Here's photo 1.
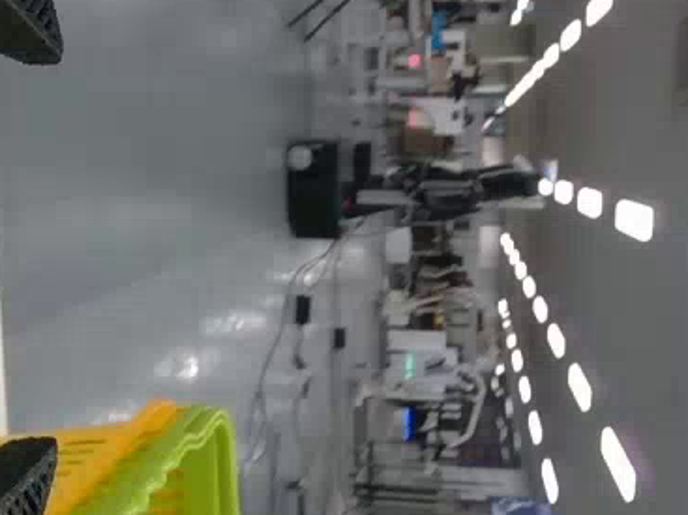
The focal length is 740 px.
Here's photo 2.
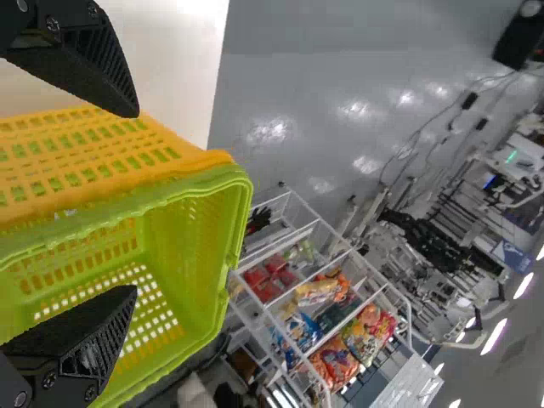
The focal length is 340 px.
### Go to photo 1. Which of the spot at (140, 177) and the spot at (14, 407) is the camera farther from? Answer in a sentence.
Between the spot at (14, 407) and the spot at (140, 177), the one that lies farther from the camera is the spot at (140, 177).

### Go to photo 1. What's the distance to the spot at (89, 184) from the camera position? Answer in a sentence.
Seen from the camera, the spot at (89, 184) lies at a depth of 7.0 ft.

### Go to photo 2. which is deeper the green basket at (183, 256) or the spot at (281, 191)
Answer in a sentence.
Of the green basket at (183, 256) and the spot at (281, 191), the one farther from the camera is the spot at (281, 191).

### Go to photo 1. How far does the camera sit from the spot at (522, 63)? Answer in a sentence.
From where the picture was taken, the spot at (522, 63) is about 27.8 ft away.

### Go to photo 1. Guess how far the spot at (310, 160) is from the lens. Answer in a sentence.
The image puts the spot at (310, 160) at a depth of 14.4 ft.

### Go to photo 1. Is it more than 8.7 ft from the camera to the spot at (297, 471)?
yes

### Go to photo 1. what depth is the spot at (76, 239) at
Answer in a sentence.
The z-distance from the camera to the spot at (76, 239) is 6.8 ft.

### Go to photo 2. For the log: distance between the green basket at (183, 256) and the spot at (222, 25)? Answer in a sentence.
The 3D distance between the green basket at (183, 256) and the spot at (222, 25) comes to 1.0 ft.

